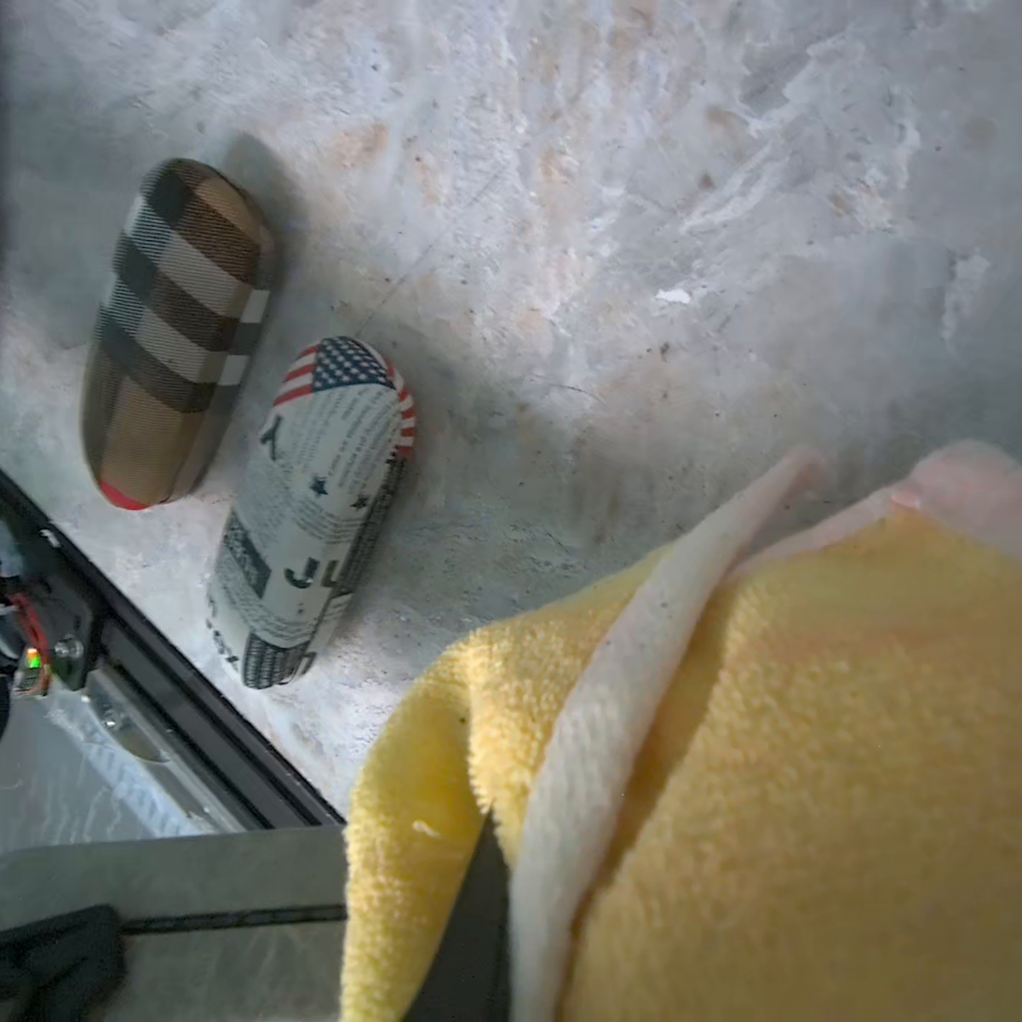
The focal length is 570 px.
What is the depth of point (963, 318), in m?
0.162
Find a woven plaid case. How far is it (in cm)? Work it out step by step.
Location: (193, 261)
Opposite edges: (129, 508), (218, 172)
Size in the image = √((218 - 129)² + (508 - 172)²) = 348 px
Actual size ≈ 15.5 cm
Distance = focal length × actual size / size in the image = 570 × 15.5 / 348 = 25.4 cm
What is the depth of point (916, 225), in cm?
16.3
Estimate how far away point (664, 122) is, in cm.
18.6
